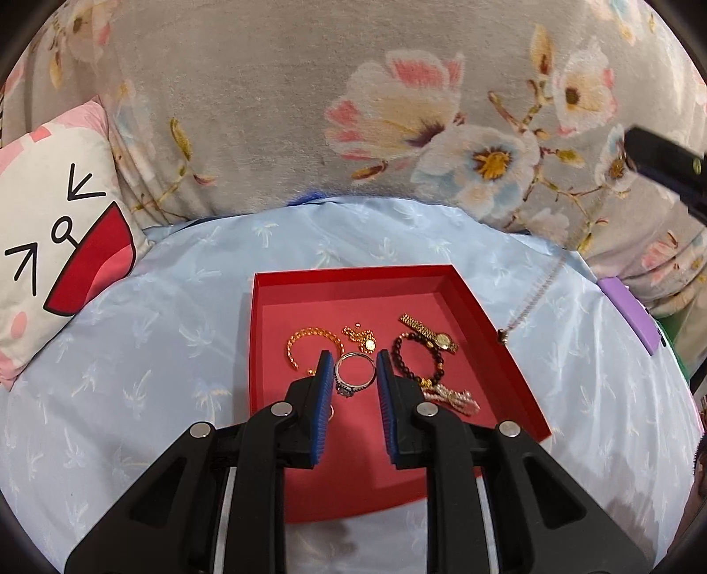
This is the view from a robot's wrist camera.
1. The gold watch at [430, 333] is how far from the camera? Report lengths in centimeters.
approximately 30.6 centimeters
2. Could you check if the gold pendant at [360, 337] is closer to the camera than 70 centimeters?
yes
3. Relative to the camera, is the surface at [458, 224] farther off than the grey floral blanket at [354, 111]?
yes
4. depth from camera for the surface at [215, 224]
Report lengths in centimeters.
approximately 39.0 centimeters
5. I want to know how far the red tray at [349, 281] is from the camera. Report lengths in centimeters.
approximately 31.7 centimeters
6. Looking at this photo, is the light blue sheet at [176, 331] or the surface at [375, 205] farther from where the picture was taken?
the surface at [375, 205]
